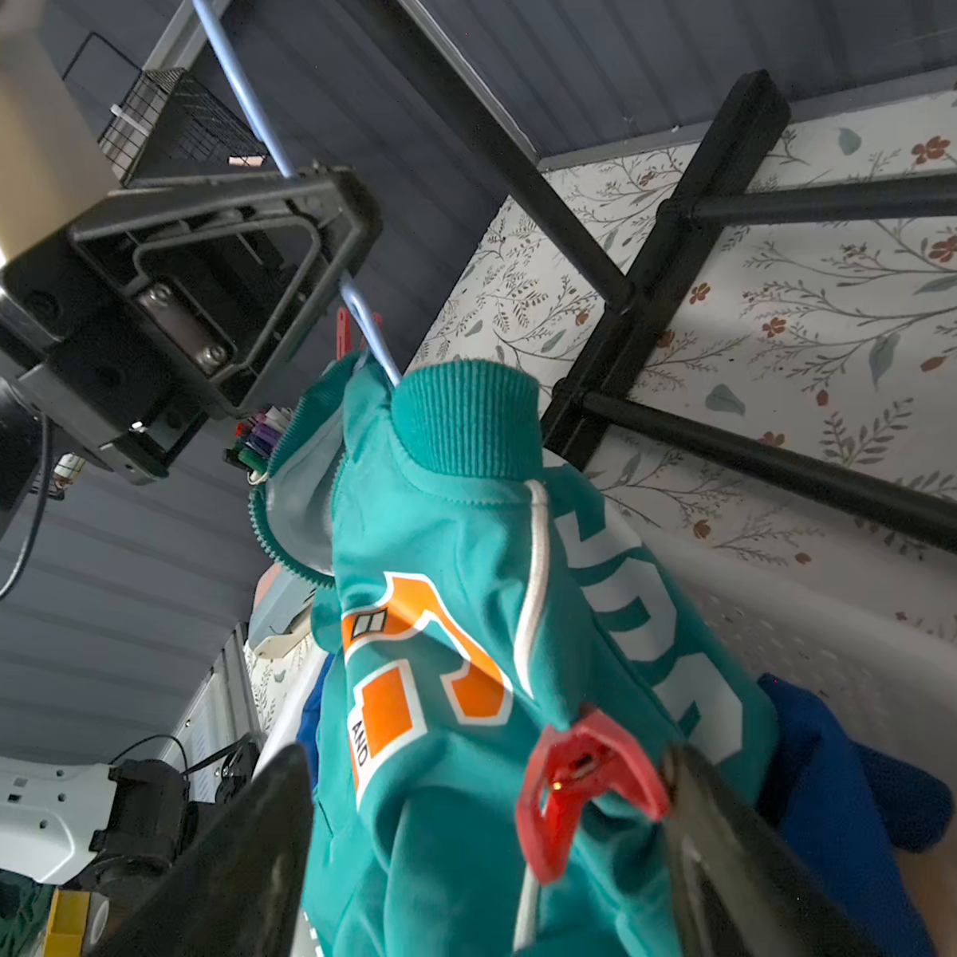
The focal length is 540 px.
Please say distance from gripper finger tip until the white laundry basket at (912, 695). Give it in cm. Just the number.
13.3
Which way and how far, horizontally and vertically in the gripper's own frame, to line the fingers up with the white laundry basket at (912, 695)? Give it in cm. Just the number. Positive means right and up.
(11.9, -3.4)
